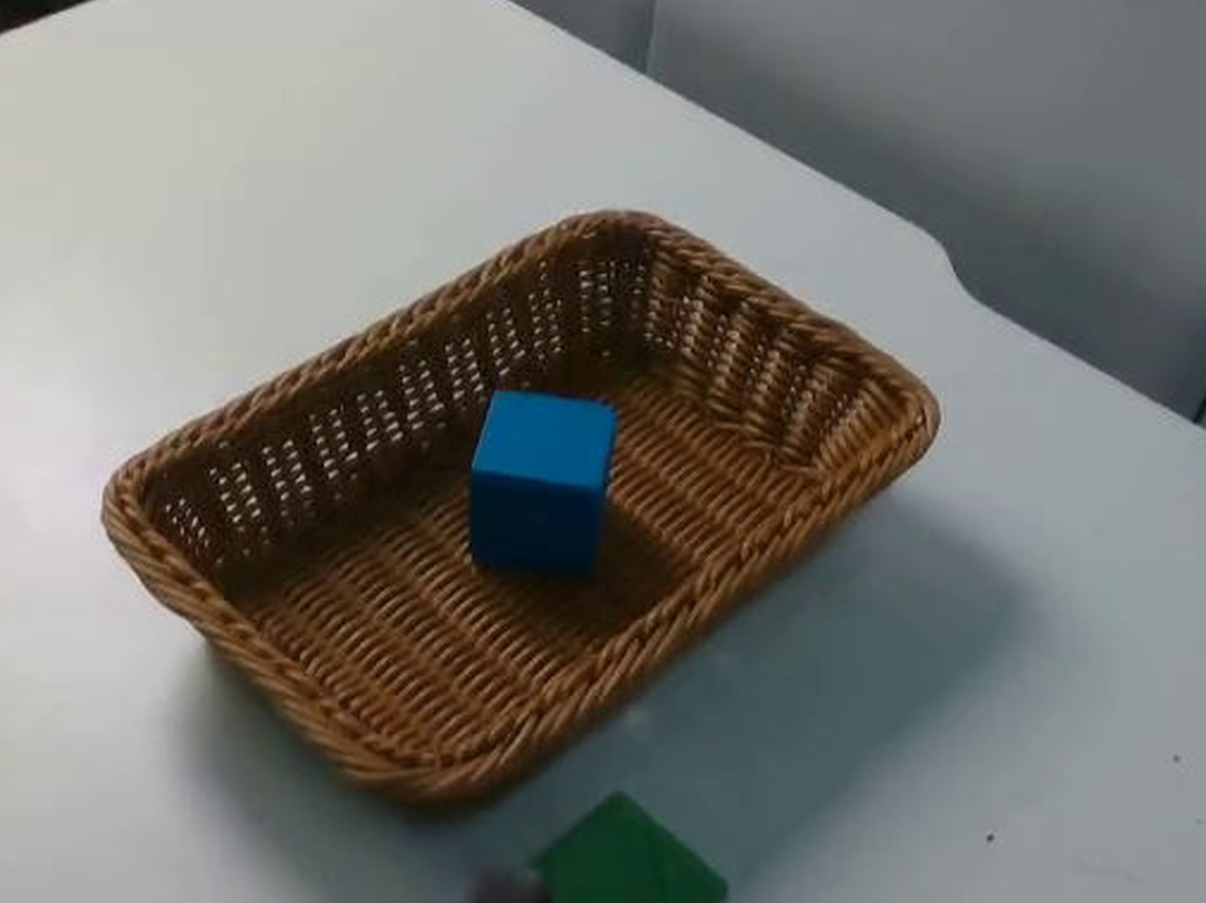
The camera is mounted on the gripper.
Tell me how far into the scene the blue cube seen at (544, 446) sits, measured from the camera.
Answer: ~563 mm
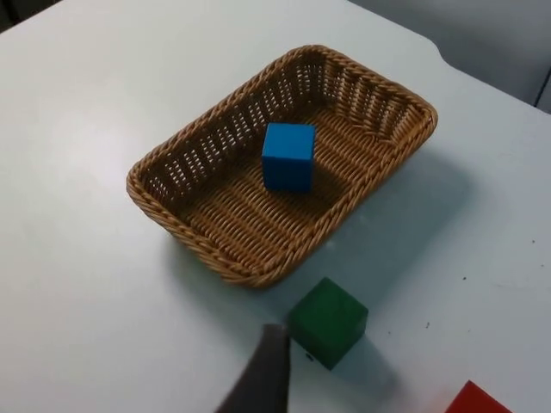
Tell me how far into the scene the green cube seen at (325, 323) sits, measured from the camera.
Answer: ~441 mm
